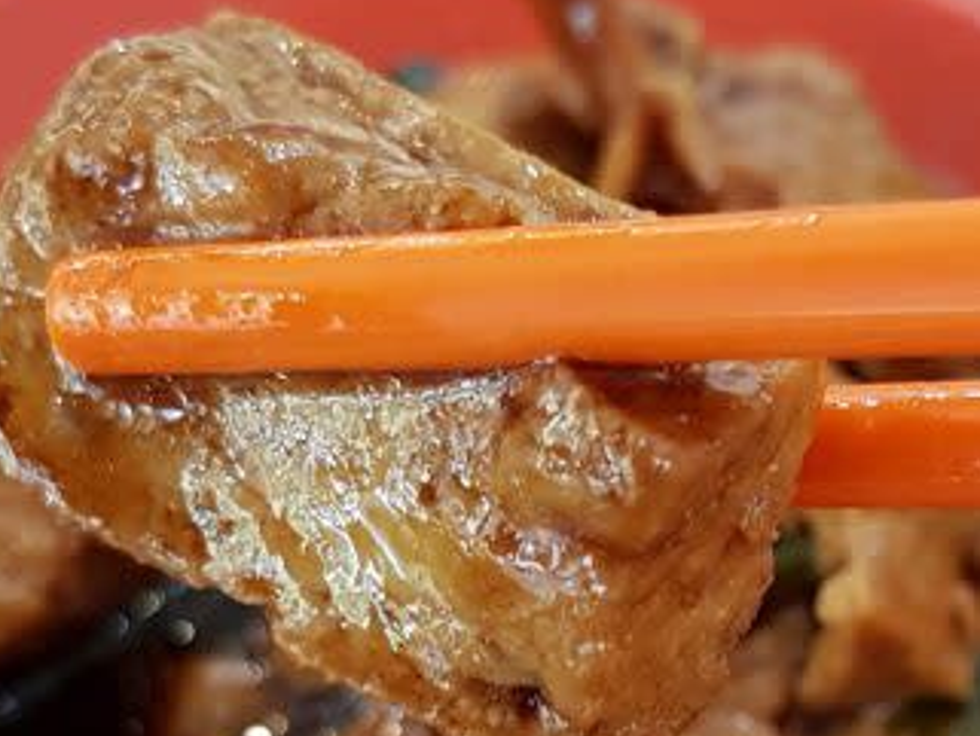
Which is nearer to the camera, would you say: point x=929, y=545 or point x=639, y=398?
point x=639, y=398
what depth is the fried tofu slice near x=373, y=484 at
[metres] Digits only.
0.160
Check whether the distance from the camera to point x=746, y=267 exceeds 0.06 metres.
yep
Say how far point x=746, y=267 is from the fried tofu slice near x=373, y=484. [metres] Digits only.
0.025
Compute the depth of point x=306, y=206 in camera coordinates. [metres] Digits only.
0.162
